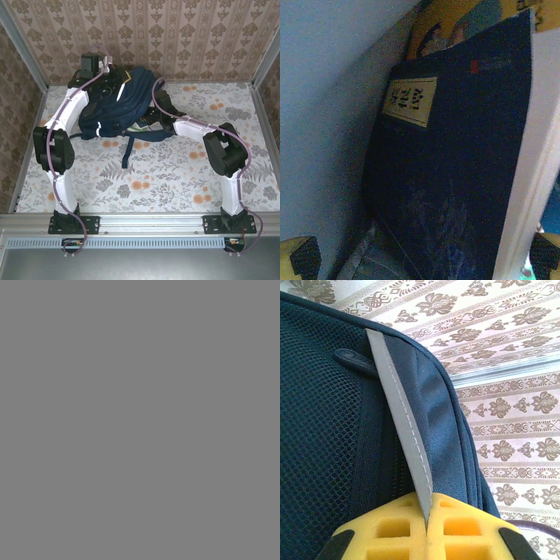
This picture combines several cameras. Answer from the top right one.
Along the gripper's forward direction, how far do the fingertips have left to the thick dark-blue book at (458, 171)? Approximately 1 inch
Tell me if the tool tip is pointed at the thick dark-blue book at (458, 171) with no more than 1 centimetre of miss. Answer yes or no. No
